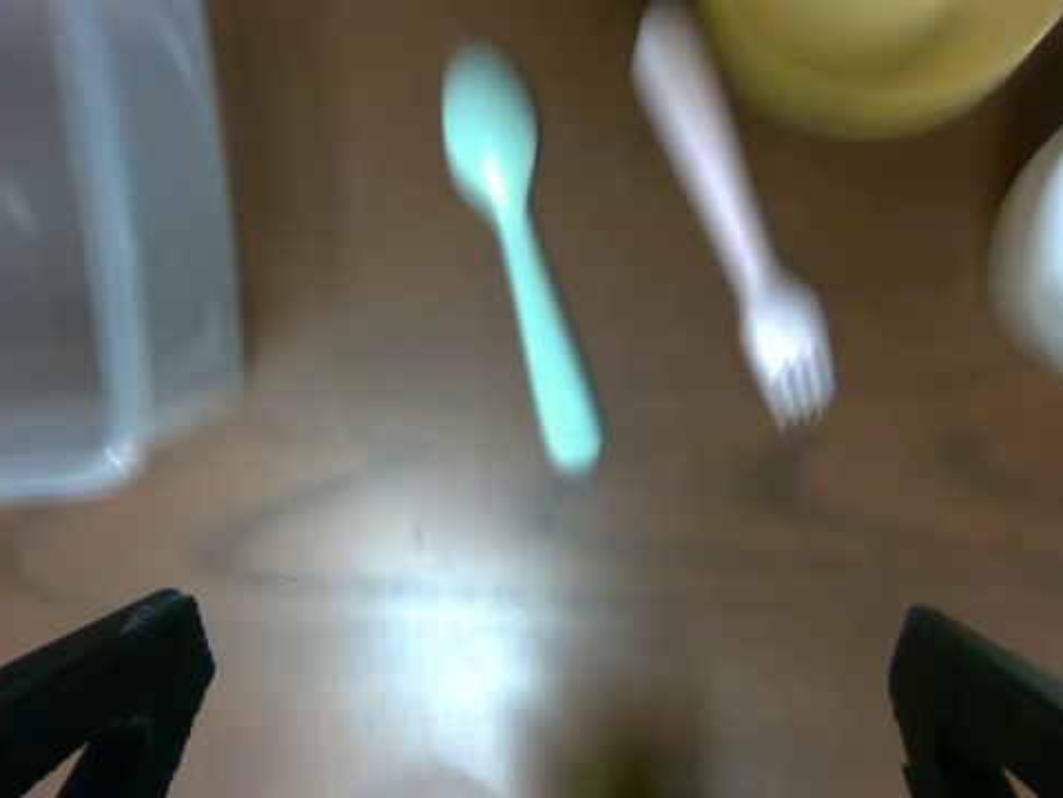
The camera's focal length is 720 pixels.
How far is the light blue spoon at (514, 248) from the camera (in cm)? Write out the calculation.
True size: about 16.5 cm
Edge pixels: (472, 48), (562, 471)
Size in the image = sqrt((562 - 472)^2 + (471 - 48)^2) = 432 px
Distance = focal length * true size / size in the image = 720 * 16.5 / 432 = 27.5 cm
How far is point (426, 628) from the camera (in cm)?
30.8
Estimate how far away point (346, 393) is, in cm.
29.2
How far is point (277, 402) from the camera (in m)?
0.29
